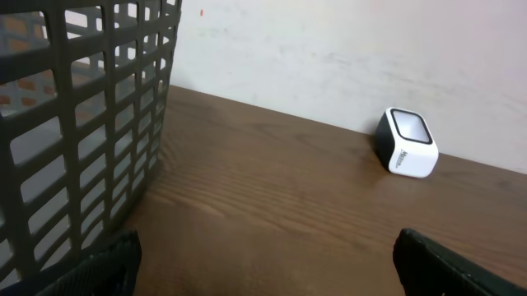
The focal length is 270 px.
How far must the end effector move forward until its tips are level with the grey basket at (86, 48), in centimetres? 6.5
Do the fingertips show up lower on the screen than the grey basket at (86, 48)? yes
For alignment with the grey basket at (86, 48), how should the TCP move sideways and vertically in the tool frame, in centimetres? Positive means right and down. [-8.6, -5.9]
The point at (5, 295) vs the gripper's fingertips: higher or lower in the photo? lower
